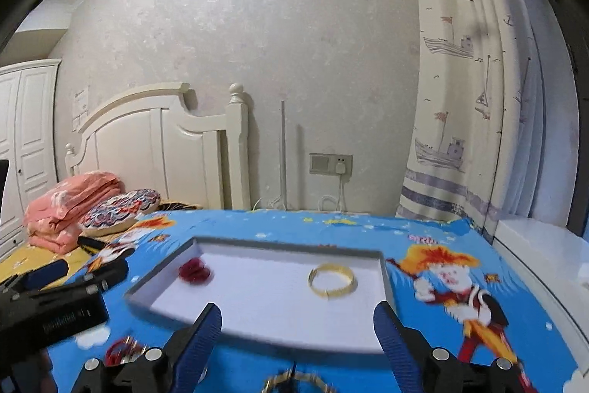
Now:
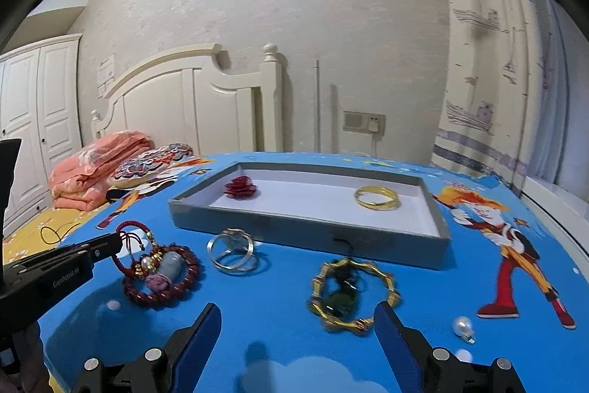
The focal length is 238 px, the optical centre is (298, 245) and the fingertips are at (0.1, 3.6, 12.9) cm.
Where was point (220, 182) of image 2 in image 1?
[174, 264]
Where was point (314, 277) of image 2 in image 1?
out of view
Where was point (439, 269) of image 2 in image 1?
[386, 372]
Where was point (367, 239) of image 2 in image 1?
[309, 353]
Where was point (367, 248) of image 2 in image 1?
[311, 359]
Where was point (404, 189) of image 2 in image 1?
[362, 265]
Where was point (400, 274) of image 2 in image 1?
[344, 383]
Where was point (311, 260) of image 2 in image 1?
[257, 372]
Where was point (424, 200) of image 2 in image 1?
[381, 280]
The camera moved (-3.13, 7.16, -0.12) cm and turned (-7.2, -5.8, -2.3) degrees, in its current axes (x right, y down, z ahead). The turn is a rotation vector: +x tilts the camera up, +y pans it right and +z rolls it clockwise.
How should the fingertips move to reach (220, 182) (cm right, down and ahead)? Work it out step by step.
In image 1: (174, 264)
Lens distortion: too large to triangulate
Depth by eye: about 32.8 cm
Right of the camera: about -11.5 cm
Down from the camera: about -9.3 cm
Offset = (right, down, depth) - fingertips = (-11.5, -9.3, 32.8) - (0.1, 3.6, 12.9) = (-11.6, -12.9, 19.9) cm
Between the fingers? no
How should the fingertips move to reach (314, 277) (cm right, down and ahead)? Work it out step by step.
In image 1: out of view, so can't triangulate
Depth by eye: about 17.5 cm
Right of the camera = (x - centre x) * depth / focal length = (314 - 298) * 17.5 / 238 = 1.2 cm
Down from the camera = (y - centre y) * depth / focal length = (277 - 245) * 17.5 / 238 = 2.4 cm
Offset = (right, down, depth) - fingertips = (1.2, 2.4, 17.5) - (0.1, 3.6, 12.9) = (1.1, -1.2, 4.6) cm
Between the fingers? no
